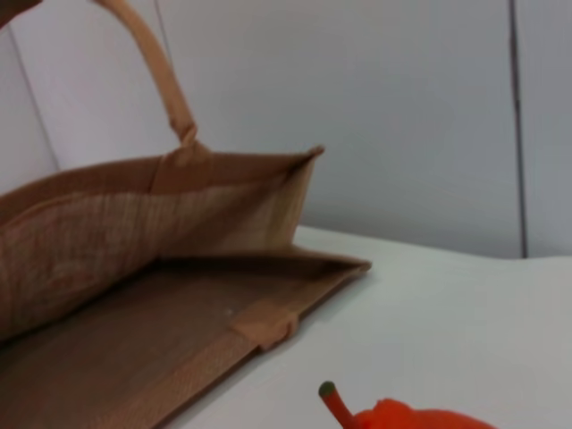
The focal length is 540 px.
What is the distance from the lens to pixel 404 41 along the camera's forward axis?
0.423m

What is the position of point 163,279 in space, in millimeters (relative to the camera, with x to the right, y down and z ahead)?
(-118, 58, 496)

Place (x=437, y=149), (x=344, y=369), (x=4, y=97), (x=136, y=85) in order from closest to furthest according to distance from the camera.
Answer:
(x=344, y=369) → (x=437, y=149) → (x=136, y=85) → (x=4, y=97)

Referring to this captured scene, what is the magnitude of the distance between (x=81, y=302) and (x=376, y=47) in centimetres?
32.4

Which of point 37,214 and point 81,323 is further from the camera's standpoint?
point 81,323

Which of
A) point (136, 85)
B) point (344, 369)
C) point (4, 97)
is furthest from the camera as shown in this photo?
point (4, 97)

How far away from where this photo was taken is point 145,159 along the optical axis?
35.3 centimetres

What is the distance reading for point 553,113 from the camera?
356mm

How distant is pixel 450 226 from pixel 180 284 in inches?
9.42

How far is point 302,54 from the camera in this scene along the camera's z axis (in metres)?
0.500

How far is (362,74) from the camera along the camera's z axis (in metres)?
0.463

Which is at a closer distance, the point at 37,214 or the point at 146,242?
the point at 37,214

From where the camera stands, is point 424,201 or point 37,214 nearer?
point 37,214

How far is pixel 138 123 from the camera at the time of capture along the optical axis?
75.3 centimetres

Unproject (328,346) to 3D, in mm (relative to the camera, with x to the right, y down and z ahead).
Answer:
(24, 86, 356)

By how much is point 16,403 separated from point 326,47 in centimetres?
36.6

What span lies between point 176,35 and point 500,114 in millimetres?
389

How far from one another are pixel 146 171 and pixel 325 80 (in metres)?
0.206

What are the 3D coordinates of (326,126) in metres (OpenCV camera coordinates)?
(0.033, -0.085, 0.514)

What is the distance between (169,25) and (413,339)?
1.508ft

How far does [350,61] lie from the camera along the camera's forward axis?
18.38 inches

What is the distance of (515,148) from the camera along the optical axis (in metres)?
0.385

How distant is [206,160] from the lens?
0.382 metres
